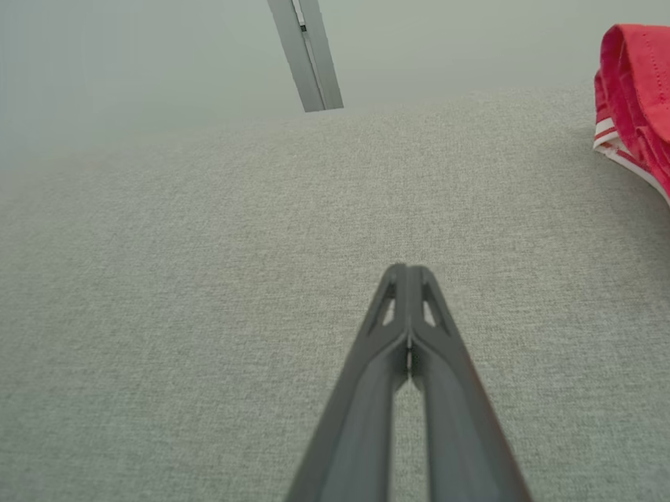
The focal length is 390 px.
The camera sees point (206, 203) at a depth of 12.2in.
The distance from the camera to point (95, 60) is 29.4in.
The depth of point (171, 254) is 10.8in.
The depth at point (148, 415) is 7.6in.
Point (8, 271) appears at a camera distance of 12.5in.
